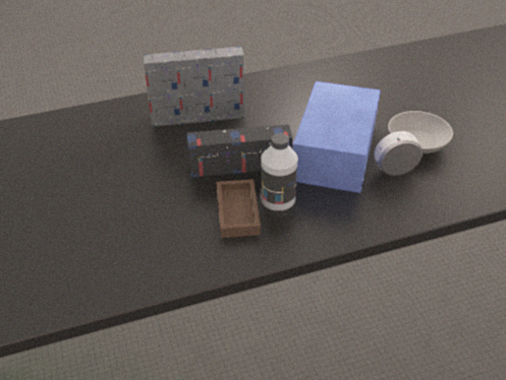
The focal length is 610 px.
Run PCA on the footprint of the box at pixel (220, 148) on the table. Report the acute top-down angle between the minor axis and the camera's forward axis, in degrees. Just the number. 7
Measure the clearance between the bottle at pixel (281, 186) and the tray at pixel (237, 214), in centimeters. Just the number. 1.1
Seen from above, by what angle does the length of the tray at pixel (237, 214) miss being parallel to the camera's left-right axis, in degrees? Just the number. 84
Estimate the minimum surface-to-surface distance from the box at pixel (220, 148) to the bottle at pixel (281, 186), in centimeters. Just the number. 5.0
